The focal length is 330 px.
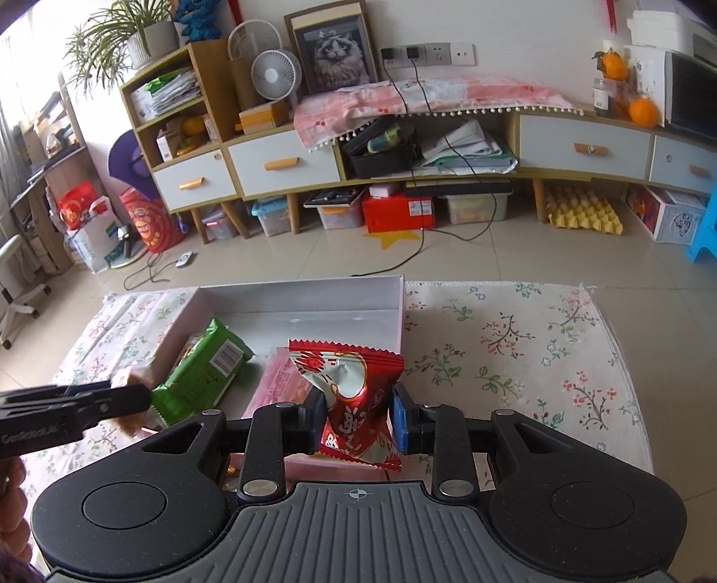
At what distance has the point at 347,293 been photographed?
34.8 cm

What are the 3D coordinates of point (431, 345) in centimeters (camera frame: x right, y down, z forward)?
(6.8, 3.4, 31.1)

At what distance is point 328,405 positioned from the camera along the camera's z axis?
0.121m

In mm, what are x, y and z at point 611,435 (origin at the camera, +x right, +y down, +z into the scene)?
(202, 102, 199)

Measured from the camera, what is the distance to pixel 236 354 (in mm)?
298

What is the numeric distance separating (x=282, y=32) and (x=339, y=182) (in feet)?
2.019

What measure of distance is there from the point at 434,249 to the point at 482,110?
437 mm

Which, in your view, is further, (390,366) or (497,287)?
(497,287)

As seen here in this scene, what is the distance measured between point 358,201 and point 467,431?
41.82 inches

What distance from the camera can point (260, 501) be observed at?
0.054m

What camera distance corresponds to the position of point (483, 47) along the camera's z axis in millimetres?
801

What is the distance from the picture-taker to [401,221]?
103.8cm

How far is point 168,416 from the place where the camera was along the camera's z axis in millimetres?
254

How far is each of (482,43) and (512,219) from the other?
62.4cm

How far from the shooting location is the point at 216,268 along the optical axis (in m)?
1.138

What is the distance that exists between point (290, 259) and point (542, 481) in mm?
1074

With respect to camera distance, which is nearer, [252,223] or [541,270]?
[541,270]

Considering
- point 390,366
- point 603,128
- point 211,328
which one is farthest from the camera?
point 603,128

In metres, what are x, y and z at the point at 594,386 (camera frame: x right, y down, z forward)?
(0.206, 0.068, 0.235)

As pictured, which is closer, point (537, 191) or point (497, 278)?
point (497, 278)

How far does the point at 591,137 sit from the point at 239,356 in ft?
3.344

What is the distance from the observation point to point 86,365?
37.6cm

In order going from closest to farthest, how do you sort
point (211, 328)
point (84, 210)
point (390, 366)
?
point (390, 366)
point (211, 328)
point (84, 210)
